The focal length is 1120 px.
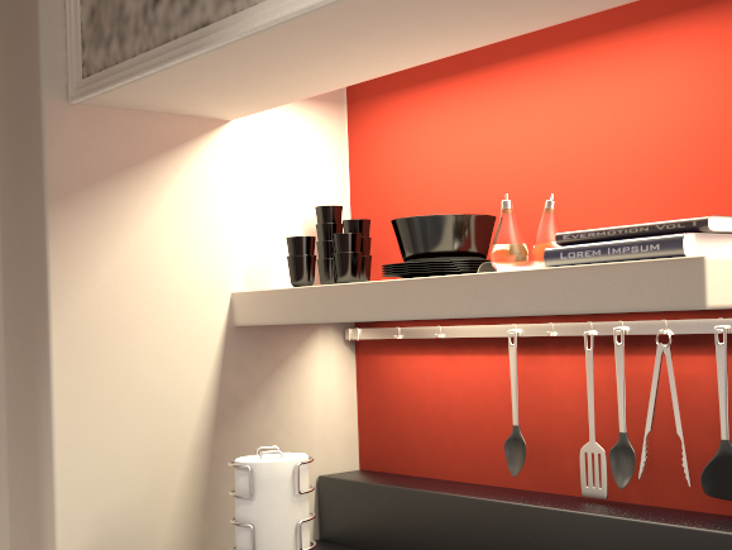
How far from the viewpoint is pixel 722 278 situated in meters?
1.70

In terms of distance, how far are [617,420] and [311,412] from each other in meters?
0.89

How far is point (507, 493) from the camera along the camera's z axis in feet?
8.03

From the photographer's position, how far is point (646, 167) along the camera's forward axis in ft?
7.29

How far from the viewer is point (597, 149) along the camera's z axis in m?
2.32

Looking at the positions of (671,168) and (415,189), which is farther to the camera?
(415,189)

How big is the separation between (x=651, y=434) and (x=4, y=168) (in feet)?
5.20

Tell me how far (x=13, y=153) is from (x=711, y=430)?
166 cm

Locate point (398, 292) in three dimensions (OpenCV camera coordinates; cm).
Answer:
(7, 4, 225)

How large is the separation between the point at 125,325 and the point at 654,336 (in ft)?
3.87

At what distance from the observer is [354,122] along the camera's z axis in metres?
2.98

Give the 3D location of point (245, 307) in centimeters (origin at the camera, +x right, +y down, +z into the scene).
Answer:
(-29, 8, 270)

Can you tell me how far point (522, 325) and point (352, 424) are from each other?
0.70m

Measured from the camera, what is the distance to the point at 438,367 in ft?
8.92

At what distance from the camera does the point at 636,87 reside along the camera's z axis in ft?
7.36

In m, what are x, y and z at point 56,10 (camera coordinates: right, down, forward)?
(-0.68, -0.58, 2.52)

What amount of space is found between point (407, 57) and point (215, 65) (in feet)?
1.21

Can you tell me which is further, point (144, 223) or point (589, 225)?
point (144, 223)

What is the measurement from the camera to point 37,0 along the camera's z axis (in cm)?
251

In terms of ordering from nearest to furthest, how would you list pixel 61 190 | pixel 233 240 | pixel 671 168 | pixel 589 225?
pixel 671 168, pixel 589 225, pixel 61 190, pixel 233 240

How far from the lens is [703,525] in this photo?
1.99 m

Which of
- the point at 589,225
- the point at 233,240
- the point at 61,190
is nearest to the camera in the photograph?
the point at 589,225

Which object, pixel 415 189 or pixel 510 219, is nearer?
pixel 510 219
